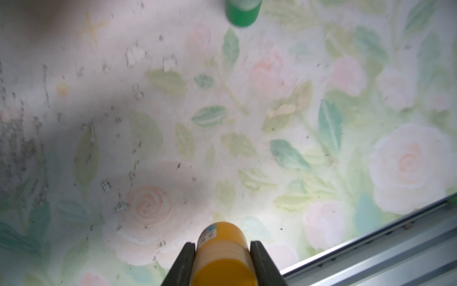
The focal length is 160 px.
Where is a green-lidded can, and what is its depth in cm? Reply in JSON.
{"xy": [241, 10], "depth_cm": 14.0}
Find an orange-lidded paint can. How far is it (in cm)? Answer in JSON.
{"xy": [222, 266], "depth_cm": 6.5}
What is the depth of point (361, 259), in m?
0.169
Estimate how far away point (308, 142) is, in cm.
16.3
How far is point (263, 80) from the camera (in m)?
0.161
